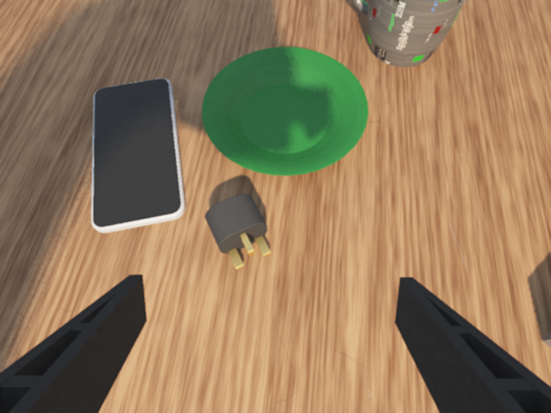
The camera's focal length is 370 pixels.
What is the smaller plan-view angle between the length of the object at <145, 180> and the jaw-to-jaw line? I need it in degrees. 78
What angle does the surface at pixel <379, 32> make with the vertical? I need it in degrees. 6
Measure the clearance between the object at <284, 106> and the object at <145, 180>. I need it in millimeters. 29
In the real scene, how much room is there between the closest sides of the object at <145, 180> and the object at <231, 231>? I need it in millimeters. 26
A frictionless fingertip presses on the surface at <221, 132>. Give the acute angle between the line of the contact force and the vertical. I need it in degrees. 29
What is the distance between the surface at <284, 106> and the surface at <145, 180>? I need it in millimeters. 142
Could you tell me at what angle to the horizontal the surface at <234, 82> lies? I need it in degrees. 29
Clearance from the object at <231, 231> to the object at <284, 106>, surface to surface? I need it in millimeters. 23
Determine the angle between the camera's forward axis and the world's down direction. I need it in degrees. 27
